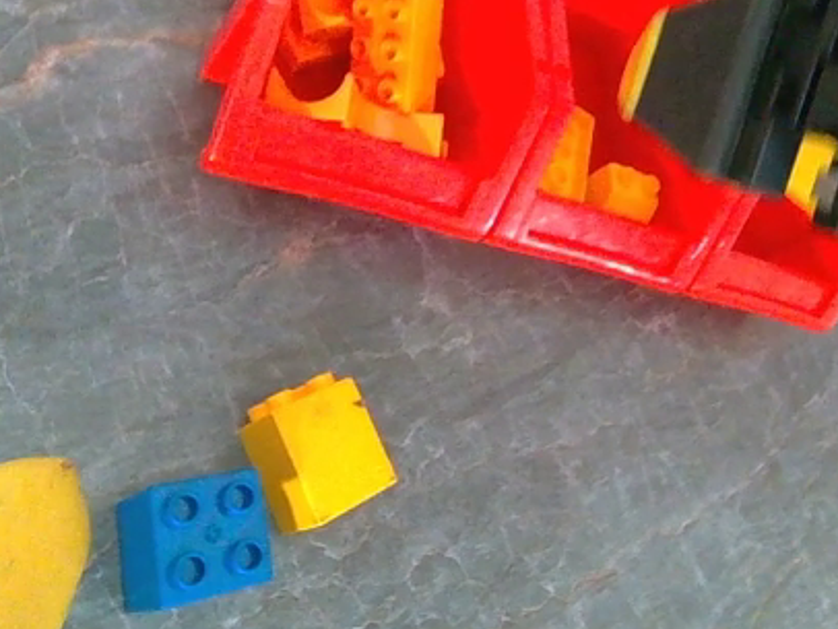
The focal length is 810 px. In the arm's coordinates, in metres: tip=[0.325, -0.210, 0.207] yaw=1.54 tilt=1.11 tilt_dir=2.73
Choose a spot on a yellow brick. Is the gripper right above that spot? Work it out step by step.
Yellow brick: at (318, 450)
Spot straight below the gripper: (73, 599)
Offset right in the picture: about 0.058 m
Offset up in the picture: about 0.044 m
Picture right, in the arm's axes = (cos(yaw), sin(yaw)) = (cos(1.54), sin(1.54)) = (0.031, 1.000)
Picture up, in the arm's axes = (-sin(yaw), cos(yaw)) = (-1.000, 0.031)
Move = offset right * picture right + offset up * picture up = 0.058 * (0.031, 1.000) + 0.044 * (-1.000, 0.031) = (-0.042, 0.059) m
Target = tip + move = (0.325, -0.210) + (-0.042, 0.059) = (0.283, -0.151) m
Length of the move = sqrt((-0.042)^2 + 0.059^2) = 0.072 m
Lined up (within 0.02 m)? 0.072 >= 0.02, so no
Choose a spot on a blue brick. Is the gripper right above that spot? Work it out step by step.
Blue brick: at (195, 539)
Spot straight below the gripper: (73, 599)
Offset right in the picture: about 0.021 m
Offset up in the picture: about 0.014 m
Picture right, in the arm's axes = (cos(yaw), sin(yaw)) = (cos(1.54), sin(1.54)) = (0.031, 1.000)
Picture up, in the arm's axes = (-sin(yaw), cos(yaw)) = (-1.000, 0.031)
Move = offset right * picture right + offset up * picture up = 0.021 * (0.031, 1.000) + 0.014 * (-1.000, 0.031) = (-0.013, 0.021) m
Target = tip + move = (0.325, -0.210) + (-0.013, 0.021) = (0.312, -0.189) m
Length of the move = sqrt((-0.013)^2 + 0.021^2) = 0.025 m
Lined up (within 0.02 m)? 0.025 >= 0.02, so no
